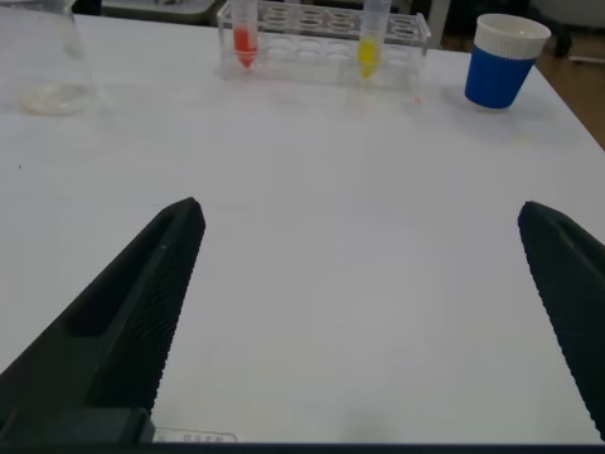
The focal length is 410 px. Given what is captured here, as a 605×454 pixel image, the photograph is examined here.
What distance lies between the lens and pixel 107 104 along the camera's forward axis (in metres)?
0.451

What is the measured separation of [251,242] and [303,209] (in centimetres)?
5.5

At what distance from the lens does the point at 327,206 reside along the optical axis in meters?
0.345

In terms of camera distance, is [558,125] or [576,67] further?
[576,67]

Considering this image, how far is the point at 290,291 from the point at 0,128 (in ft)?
1.108

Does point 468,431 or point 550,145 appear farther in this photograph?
point 550,145

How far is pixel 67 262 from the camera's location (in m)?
0.292

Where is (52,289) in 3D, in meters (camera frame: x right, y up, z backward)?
(-0.162, -0.041, -0.275)

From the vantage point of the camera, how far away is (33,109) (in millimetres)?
426

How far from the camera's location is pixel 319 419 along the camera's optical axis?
0.220 m

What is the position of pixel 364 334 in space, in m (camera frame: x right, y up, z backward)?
(0.040, -0.069, -0.257)

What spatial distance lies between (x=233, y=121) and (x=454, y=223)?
24.7 cm

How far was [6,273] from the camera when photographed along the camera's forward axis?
0.284 metres

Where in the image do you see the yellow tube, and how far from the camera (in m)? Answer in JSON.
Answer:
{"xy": [371, 46], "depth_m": 0.470}

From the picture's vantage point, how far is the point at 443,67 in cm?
56.9

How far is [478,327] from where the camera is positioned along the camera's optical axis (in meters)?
0.263

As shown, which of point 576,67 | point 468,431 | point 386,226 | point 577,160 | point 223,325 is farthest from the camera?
point 576,67

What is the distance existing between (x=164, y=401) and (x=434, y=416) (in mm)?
148
